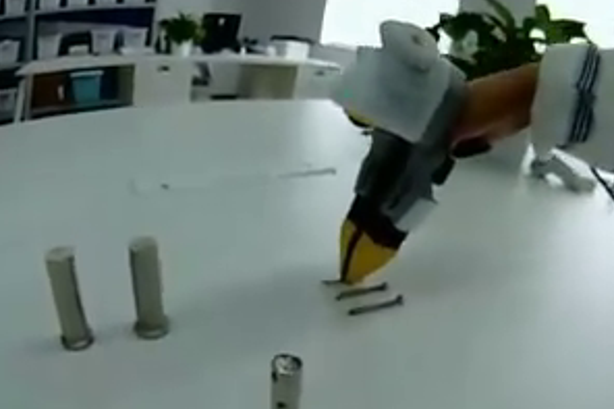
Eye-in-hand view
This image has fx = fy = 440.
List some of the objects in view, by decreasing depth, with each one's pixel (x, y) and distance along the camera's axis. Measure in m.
- white storage bin: [102, 38], 3.695 m
- green potted plant: [179, 32], 2.699 m
- metal cylinder: [144, 256], 0.238 m
- metal cylinder: [61, 266], 0.211 m

